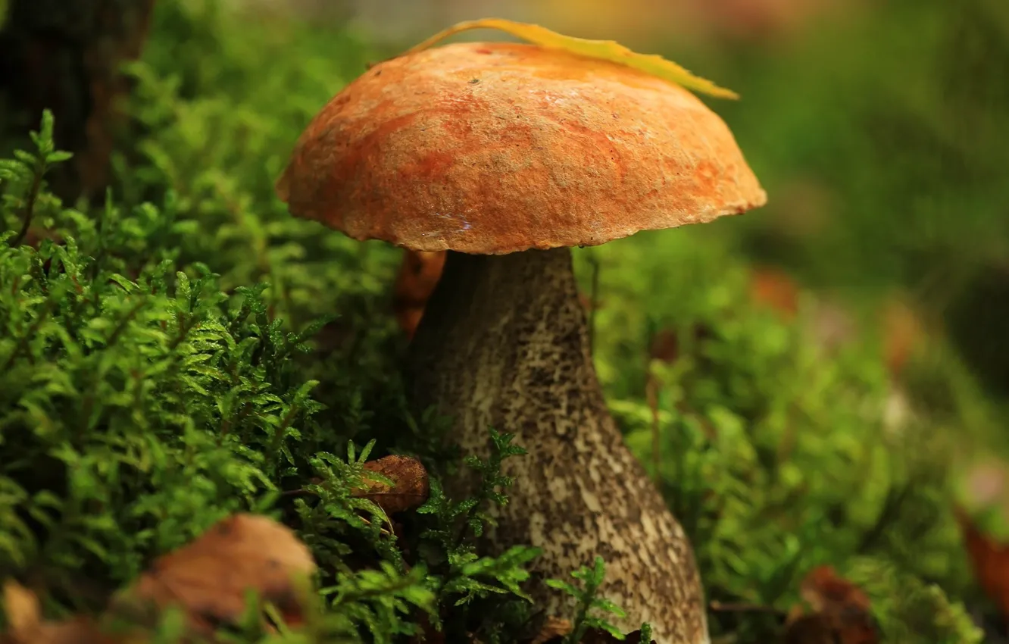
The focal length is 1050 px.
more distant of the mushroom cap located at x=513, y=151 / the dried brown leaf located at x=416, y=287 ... dried brown leaf
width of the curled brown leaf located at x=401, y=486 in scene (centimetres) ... 1.2
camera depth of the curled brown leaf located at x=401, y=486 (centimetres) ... 16.2
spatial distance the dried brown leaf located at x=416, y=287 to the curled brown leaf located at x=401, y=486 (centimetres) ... 6.3
